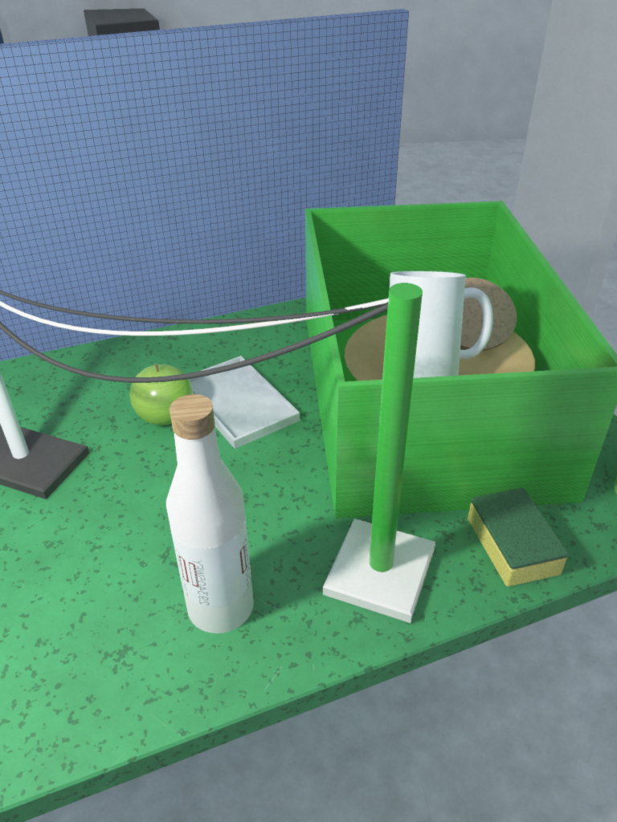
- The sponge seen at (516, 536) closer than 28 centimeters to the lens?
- No.
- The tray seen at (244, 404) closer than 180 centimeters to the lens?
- Yes.
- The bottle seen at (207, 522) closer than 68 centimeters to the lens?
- Yes.
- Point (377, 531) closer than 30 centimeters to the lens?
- No.
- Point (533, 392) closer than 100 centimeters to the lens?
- Yes.
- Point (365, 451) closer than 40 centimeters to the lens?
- No.
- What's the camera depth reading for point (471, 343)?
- Somewhere near 78.8 centimeters.
